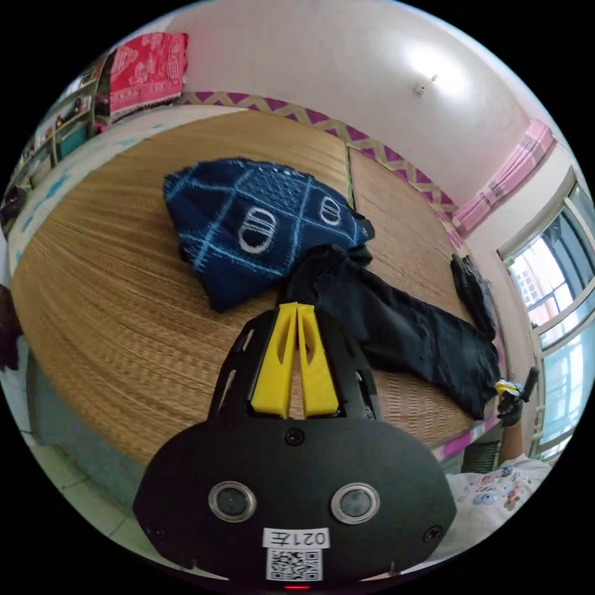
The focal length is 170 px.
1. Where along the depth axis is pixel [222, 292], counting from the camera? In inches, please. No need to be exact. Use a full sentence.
Pixel [222, 292] has a depth from the camera of 9 in.
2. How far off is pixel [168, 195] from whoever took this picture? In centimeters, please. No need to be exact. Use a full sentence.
The camera sees pixel [168, 195] at a depth of 21 cm.
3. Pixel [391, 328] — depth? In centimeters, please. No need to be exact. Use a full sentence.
The camera is separated from pixel [391, 328] by 34 cm.
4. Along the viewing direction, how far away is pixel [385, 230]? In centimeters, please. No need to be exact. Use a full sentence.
From where the picture was taken, pixel [385, 230] is about 56 cm away.
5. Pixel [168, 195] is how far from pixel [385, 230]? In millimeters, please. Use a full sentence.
Measured point to point, pixel [385, 230] and pixel [168, 195] are 645 mm apart.
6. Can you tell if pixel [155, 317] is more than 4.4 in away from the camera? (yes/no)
yes
